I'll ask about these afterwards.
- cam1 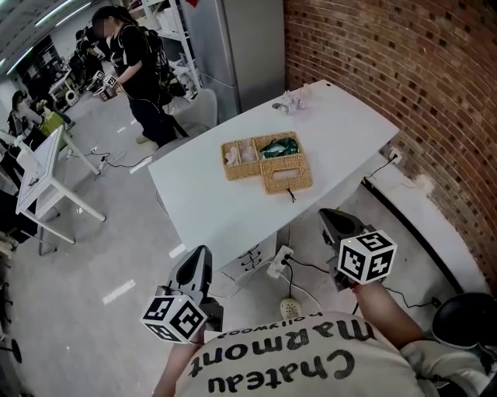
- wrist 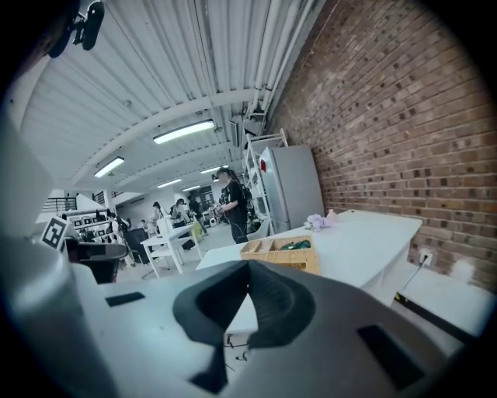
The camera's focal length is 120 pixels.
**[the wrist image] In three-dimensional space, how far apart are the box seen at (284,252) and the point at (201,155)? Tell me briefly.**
~4.34 meters

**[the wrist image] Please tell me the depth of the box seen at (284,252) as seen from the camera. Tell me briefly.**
Approximately 0.39 meters.

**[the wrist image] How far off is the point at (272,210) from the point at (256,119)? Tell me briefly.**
1.94 meters

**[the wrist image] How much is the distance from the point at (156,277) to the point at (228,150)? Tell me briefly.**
4.22 meters

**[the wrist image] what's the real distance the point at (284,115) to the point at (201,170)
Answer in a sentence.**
The distance is about 3.59 meters.

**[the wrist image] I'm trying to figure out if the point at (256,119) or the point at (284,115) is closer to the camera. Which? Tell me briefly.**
Closer: the point at (284,115)

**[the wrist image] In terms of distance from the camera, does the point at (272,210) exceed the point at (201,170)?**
No

